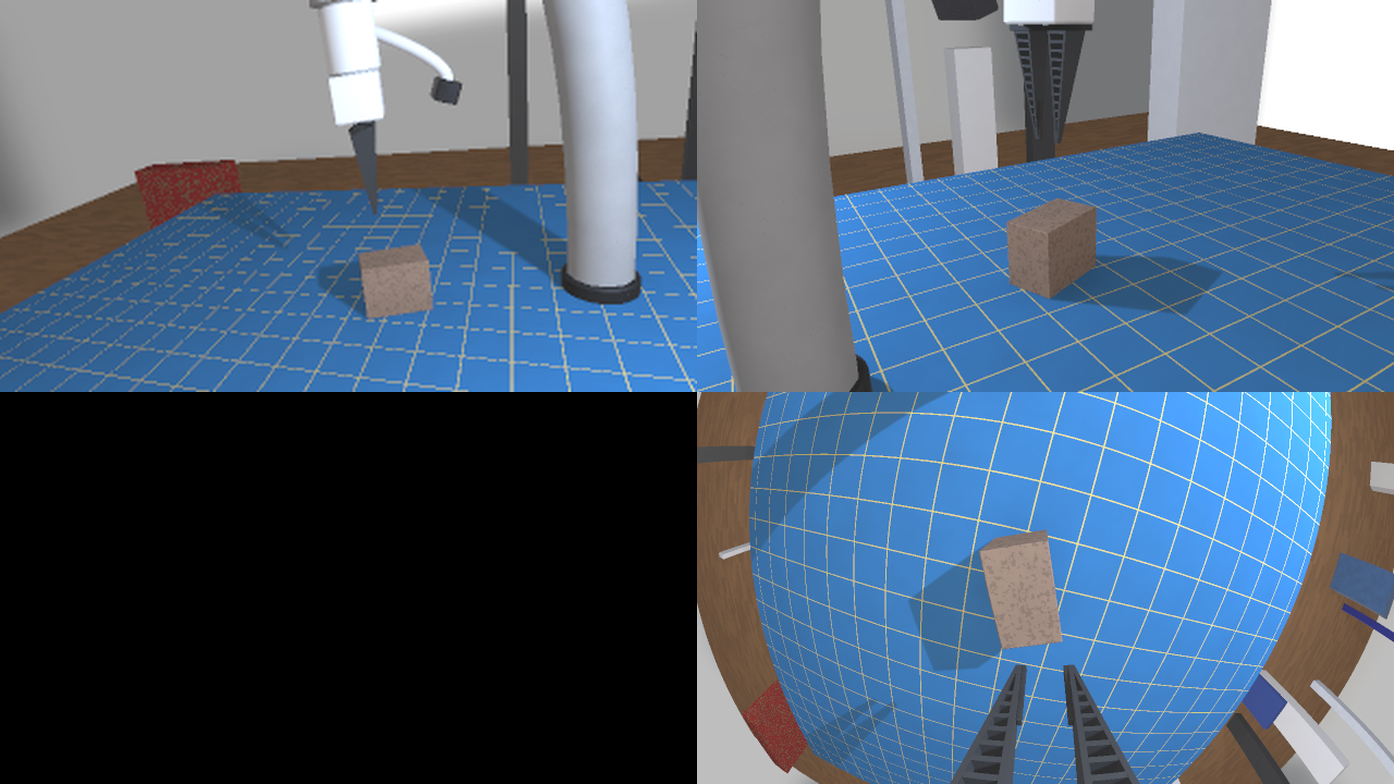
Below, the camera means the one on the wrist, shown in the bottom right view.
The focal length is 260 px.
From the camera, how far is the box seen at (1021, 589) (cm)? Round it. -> 20
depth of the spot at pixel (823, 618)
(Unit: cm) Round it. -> 29
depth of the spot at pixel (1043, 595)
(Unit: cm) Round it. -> 20
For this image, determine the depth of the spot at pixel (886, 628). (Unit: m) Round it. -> 0.29
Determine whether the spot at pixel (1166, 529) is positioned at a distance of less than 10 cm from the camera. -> no
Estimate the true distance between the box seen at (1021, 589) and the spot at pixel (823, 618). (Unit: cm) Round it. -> 32
